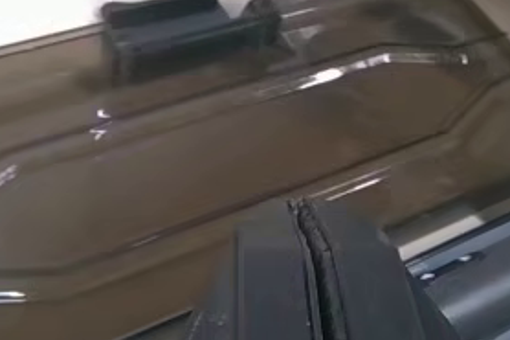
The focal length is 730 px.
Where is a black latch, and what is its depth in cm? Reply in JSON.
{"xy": [182, 30], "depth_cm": 20.5}
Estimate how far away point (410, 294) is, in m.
0.071
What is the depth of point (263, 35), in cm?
21.2
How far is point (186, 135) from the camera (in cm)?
19.4
